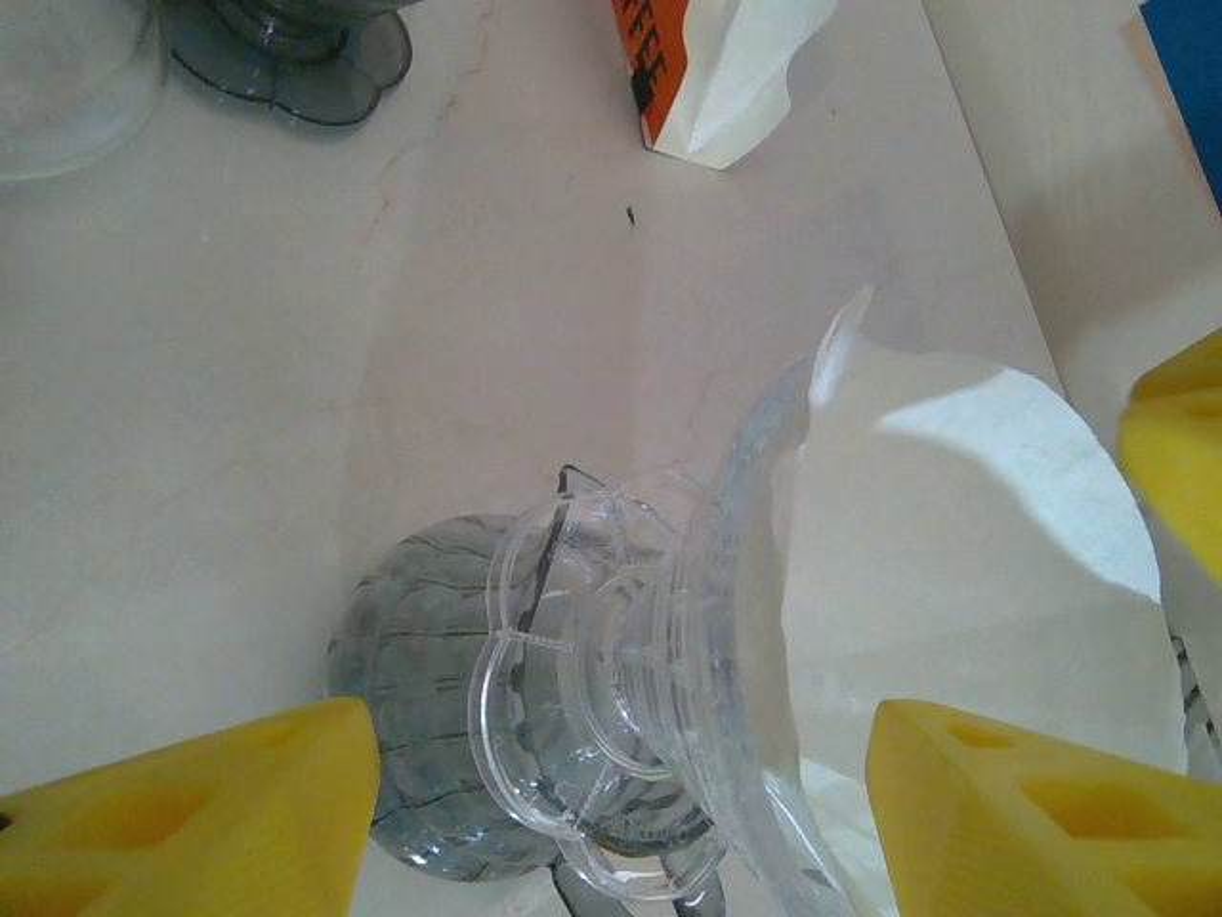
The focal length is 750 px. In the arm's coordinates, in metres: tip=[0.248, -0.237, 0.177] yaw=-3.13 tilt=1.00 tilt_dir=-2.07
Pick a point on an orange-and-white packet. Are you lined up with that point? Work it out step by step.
Orange-and-white packet: pixel (736, 86)
Where the gripper would land, going straight down: (285, 746)
Offset right in the picture ≈ 0.147 m
Offset up in the picture ≈ 0.295 m
Picture right, in the arm's axes = (cos(yaw), sin(yaw)) = (cos(-3.13), sin(-3.13)) = (-1.000, -0.012)
Picture up, in the arm's axes = (-sin(yaw), cos(yaw)) = (0.012, -1.000)
Move = offset right × picture right + offset up × picture up = 0.147 × (-1.000, -0.012) + 0.295 × (0.012, -1.000) = (-0.143, -0.297) m
Goal = tip + move = (0.248, -0.237) + (-0.143, -0.297) = (0.105, -0.534) m
Length of the move = √((-0.143)² + (-0.297)²) = 0.330 m
Lined up (within 0.02 m)? 0.330 ≥ 0.02, so no
